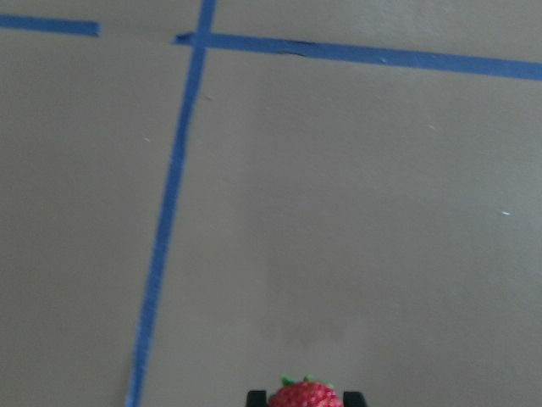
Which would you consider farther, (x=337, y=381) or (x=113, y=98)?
(x=113, y=98)

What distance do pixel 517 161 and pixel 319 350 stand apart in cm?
15.0

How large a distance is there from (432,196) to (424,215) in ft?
0.039

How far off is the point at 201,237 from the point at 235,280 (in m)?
0.032

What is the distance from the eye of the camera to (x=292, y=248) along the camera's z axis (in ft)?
0.740

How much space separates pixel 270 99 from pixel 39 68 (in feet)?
0.530

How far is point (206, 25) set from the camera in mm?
250

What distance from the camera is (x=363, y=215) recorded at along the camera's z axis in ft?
0.729

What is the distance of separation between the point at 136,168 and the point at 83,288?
8.1cm

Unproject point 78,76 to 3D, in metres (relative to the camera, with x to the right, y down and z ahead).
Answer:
(-0.128, -0.083, 0.259)

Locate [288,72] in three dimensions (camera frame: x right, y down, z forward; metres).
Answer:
(0.010, -0.079, 0.239)

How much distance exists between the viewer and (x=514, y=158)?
214mm

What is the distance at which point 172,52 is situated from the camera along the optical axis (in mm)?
251

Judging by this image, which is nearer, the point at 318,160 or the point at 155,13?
the point at 318,160

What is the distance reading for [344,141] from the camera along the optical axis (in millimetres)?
229

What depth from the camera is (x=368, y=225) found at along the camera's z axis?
8.71 inches

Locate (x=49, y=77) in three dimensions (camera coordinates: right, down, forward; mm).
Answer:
(-150, -84, 263)

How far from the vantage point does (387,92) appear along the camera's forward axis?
0.228m

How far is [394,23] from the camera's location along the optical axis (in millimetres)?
233

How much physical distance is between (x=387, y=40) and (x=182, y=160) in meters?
0.143

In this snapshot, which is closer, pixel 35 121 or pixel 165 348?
pixel 165 348
